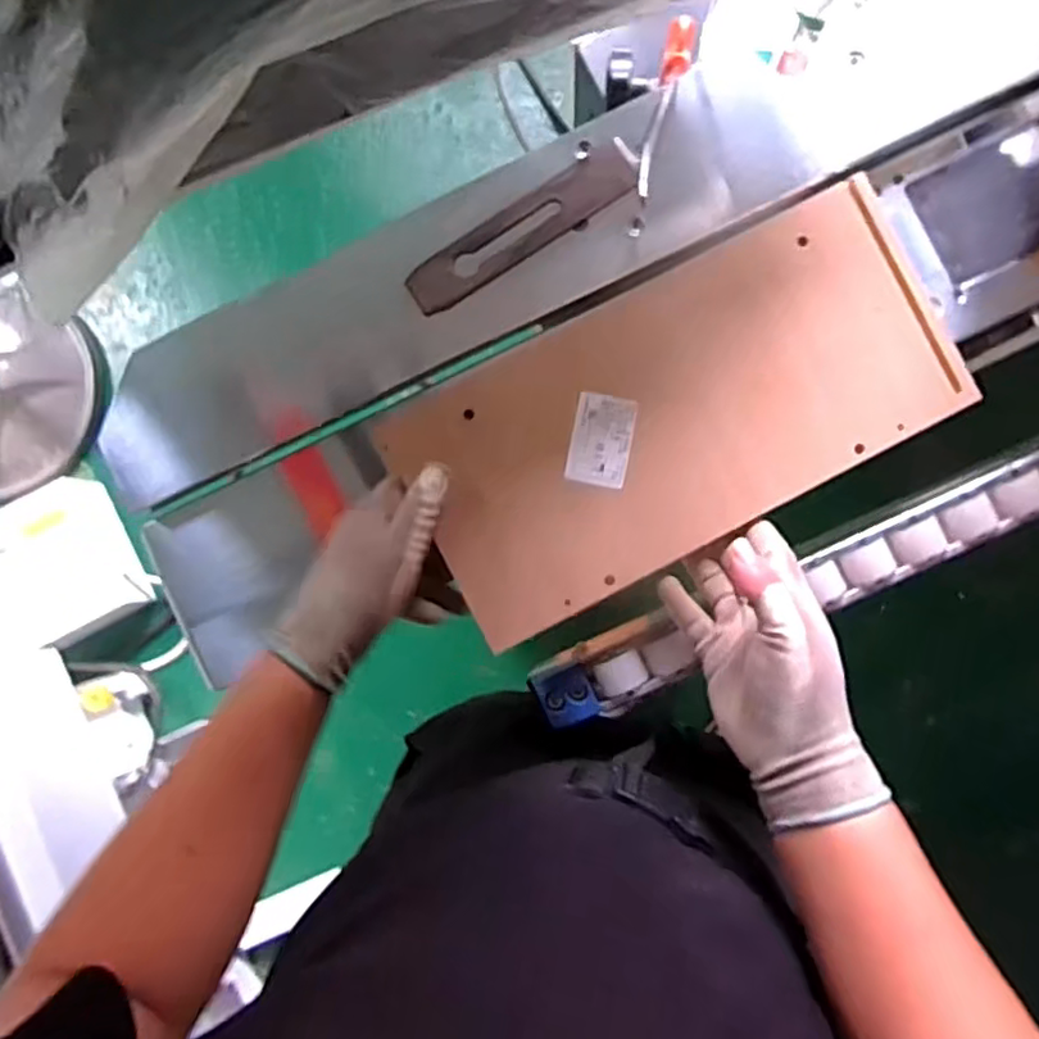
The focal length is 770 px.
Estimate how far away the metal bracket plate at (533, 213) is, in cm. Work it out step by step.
Edges: (411, 297), (632, 151)
Actual size ~ 18.6 cm
Apparent size = sqrt((632 - 411)**2 + (297 - 151)**2) = 265 px
Distance from the camera = focal length * actual size / apparent size = 770 * 18.6 / 265 = 54.0 cm
